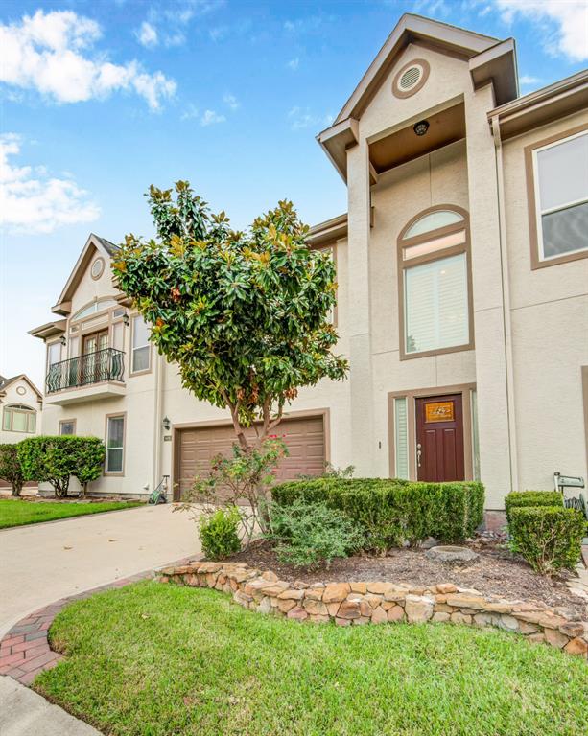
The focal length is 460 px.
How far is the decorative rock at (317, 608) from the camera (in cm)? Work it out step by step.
Edge pixels: (304, 607), (327, 610)
Real span ≈ 18.9 cm
Span in pixels = √((327 - 304)² + (610 - 607)²) = 23 px
Distance = focal length · real span / span in pixels = 460 · 18.9 / 23 = 378.0 cm
